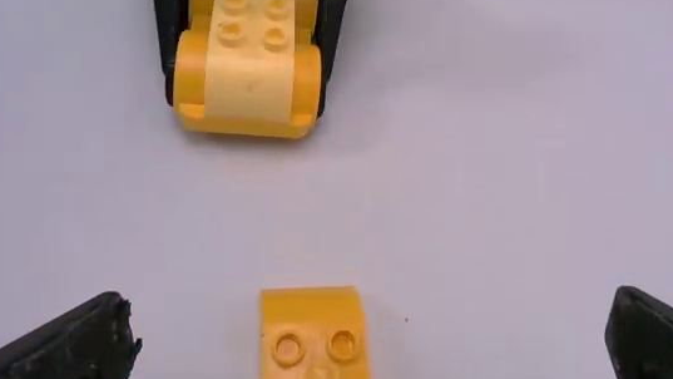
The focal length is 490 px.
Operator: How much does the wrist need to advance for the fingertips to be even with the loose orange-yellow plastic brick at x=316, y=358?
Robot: 3.0 cm
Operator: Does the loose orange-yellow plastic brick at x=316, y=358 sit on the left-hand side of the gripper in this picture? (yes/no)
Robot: yes
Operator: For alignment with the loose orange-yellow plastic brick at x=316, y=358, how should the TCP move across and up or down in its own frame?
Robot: left: 1.5 cm / down: 4.7 cm
